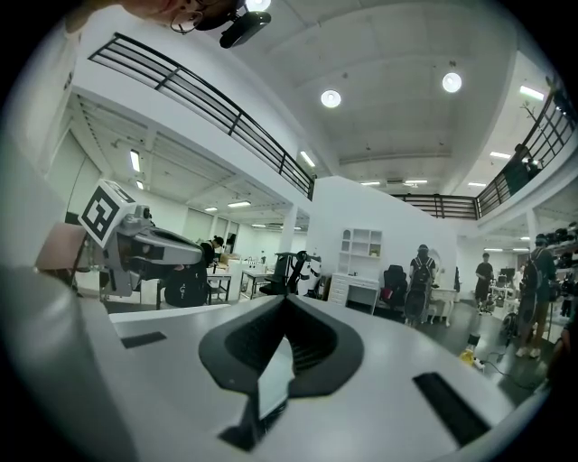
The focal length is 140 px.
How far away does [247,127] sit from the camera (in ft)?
8.414

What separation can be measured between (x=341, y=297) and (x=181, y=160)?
15.796 feet

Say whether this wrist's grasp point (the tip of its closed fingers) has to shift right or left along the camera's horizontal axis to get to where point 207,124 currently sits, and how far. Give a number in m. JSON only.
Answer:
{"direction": "left", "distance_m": 1.344}

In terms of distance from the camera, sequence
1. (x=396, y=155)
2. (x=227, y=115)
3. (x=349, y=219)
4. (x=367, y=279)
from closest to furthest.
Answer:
(x=227, y=115), (x=367, y=279), (x=349, y=219), (x=396, y=155)

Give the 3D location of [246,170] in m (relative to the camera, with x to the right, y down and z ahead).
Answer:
(-0.852, -1.141, 2.441)

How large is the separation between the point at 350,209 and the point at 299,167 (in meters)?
2.082

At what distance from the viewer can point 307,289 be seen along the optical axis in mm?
3095

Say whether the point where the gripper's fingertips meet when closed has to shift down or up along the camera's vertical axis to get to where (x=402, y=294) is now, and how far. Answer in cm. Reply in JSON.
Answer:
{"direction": "down", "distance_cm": 135.3}

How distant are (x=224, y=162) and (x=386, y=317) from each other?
4.531 metres

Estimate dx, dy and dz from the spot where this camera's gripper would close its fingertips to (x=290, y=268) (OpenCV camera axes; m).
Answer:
(0.000, 0.770, 2.741)

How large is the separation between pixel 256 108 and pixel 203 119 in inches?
71.16

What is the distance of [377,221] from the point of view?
10.771 ft

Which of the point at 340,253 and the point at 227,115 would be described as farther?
the point at 340,253

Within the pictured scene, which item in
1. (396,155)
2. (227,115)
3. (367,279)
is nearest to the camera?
(227,115)

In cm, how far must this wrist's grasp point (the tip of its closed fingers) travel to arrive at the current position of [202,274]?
123.7

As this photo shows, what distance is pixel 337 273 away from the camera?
3172 mm

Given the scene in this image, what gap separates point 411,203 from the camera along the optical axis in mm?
4370

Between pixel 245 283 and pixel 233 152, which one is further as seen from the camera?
pixel 245 283

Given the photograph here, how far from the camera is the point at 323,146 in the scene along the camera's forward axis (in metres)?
5.330

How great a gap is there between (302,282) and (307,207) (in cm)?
242.3

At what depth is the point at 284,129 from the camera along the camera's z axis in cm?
373.2

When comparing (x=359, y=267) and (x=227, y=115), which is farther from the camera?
(x=359, y=267)

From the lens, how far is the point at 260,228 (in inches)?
311.07

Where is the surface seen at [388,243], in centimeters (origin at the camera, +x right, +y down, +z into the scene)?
(245.1, 33.9, 300.7)

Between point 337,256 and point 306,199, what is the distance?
196.3 centimetres

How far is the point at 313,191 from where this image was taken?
4579 millimetres

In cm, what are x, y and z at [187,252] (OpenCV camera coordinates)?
(-16.7, 3.7, 19.1)
